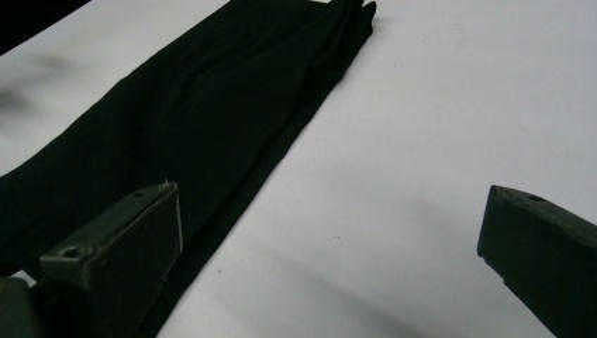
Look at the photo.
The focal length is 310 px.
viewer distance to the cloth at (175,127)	9.9 inches
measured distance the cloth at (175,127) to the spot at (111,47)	10.1 inches
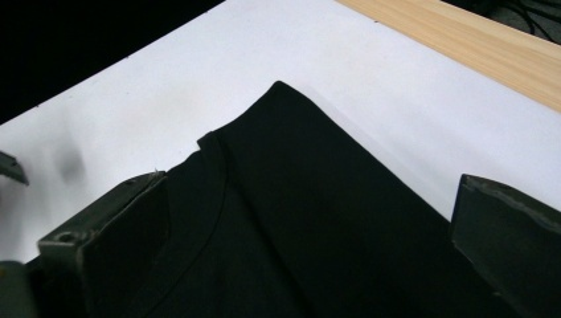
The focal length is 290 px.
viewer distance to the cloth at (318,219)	8.0 inches
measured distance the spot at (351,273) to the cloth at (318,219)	1.6 inches
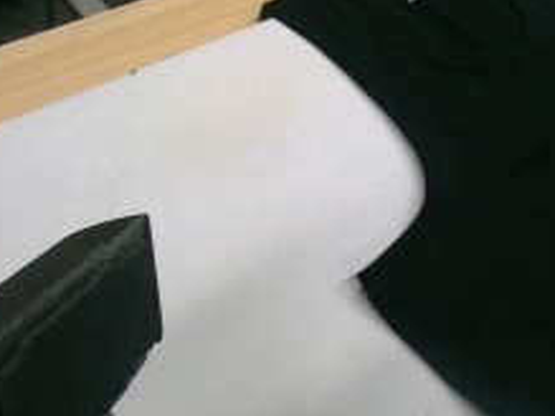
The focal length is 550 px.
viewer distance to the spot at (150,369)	9.2 inches
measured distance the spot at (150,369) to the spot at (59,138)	5.6 inches
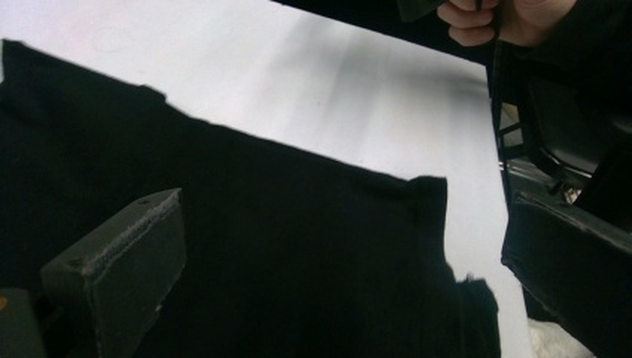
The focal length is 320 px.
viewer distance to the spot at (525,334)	7.7 inches
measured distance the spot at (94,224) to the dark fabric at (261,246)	3.7 inches
